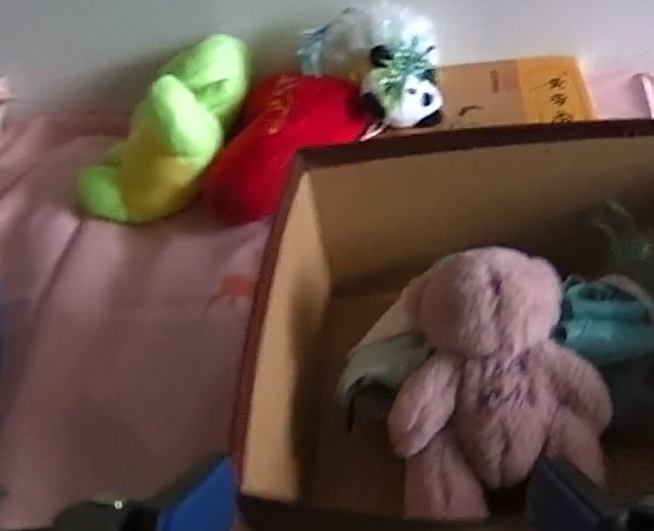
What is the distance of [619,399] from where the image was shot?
1.050 feet

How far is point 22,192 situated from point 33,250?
0.300ft

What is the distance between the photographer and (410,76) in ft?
1.804

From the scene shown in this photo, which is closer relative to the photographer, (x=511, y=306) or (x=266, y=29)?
(x=511, y=306)

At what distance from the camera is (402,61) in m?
0.547

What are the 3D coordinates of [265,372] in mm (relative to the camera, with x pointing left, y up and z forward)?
(25, -43, 293)

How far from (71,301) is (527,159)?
1.060 ft

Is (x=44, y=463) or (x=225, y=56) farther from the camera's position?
(x=225, y=56)

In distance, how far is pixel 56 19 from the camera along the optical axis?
0.631 meters

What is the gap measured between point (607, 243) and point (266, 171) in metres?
0.239

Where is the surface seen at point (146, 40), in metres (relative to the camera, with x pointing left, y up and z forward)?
(0.171, 0.209, 0.638)

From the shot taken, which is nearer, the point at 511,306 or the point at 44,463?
the point at 511,306

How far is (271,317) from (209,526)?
192 millimetres

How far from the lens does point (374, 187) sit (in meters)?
0.389

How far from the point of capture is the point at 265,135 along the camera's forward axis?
517 millimetres

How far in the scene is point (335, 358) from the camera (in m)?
0.411

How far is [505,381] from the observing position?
0.298 m

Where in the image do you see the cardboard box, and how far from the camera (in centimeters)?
[276,327], 31.8 centimeters
